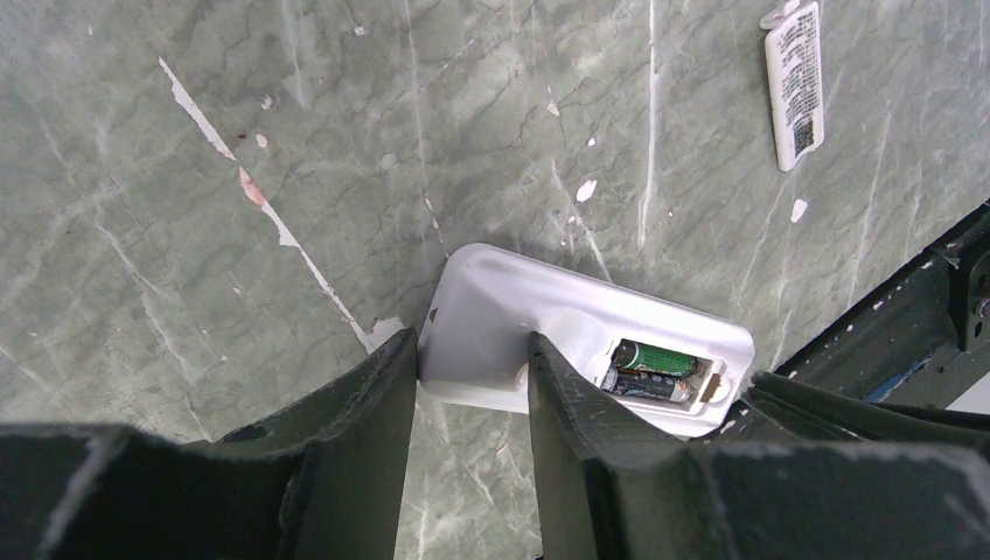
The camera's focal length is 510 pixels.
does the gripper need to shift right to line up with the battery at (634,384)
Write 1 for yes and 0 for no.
1
